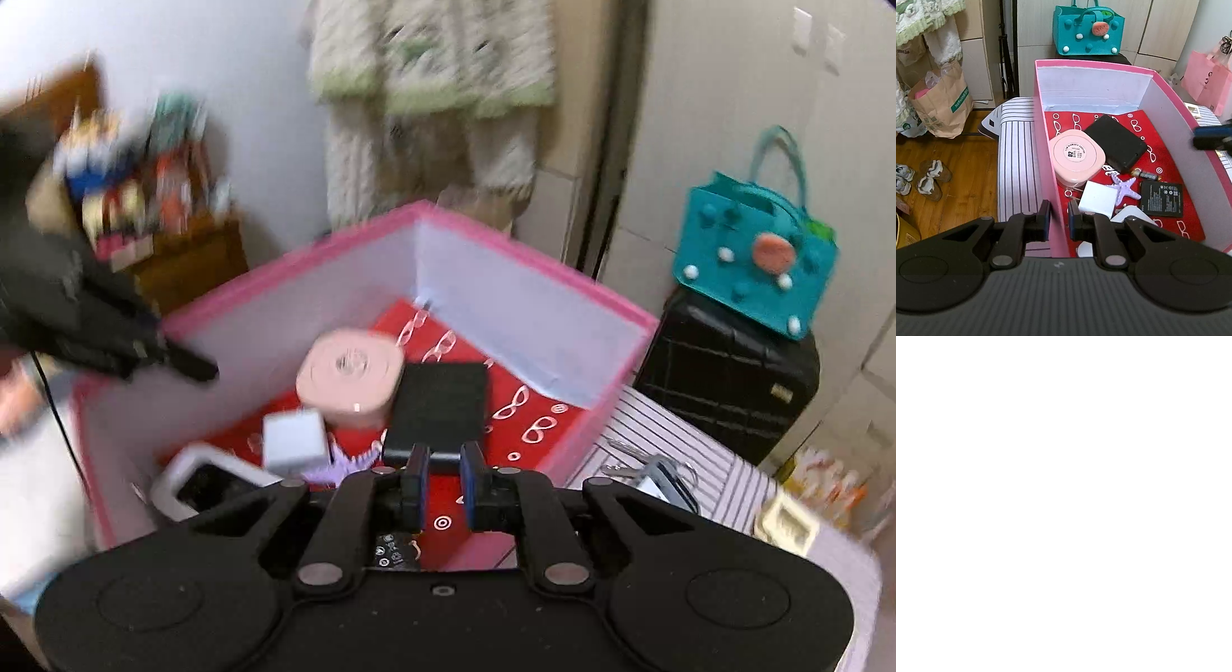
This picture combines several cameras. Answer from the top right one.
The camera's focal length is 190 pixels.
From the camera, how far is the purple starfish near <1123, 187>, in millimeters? around 245 mm
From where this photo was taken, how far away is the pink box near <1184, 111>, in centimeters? around 23.0 cm
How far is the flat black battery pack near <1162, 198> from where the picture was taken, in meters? around 0.230 m
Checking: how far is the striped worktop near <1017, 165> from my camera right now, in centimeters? around 26.6 cm
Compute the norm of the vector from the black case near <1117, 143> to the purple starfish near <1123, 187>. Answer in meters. around 0.065 m
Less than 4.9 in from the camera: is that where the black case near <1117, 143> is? no
